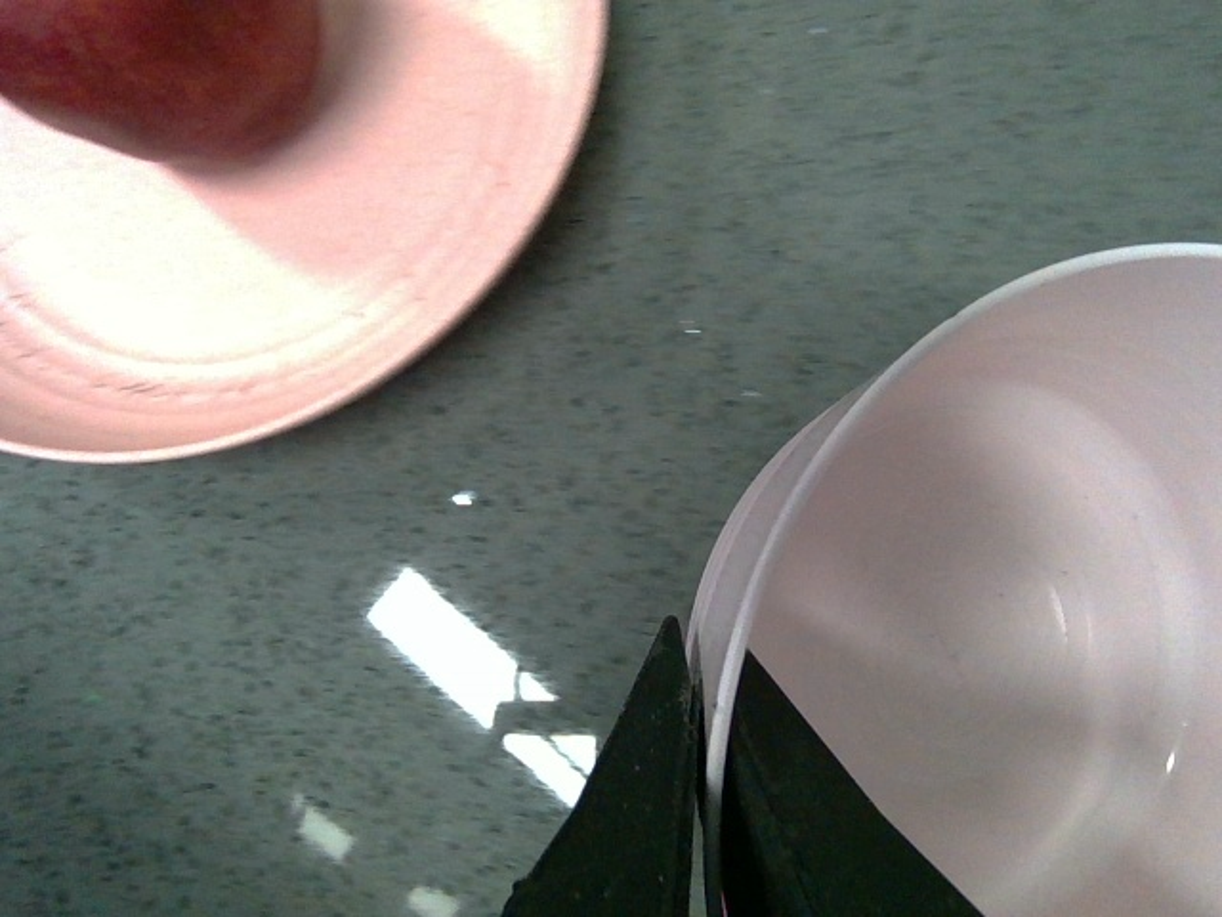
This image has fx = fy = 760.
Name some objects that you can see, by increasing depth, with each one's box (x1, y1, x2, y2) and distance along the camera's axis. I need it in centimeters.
red apple: [0, 0, 321, 162]; 16.1 cm
pink plate: [0, 0, 607, 462]; 20.8 cm

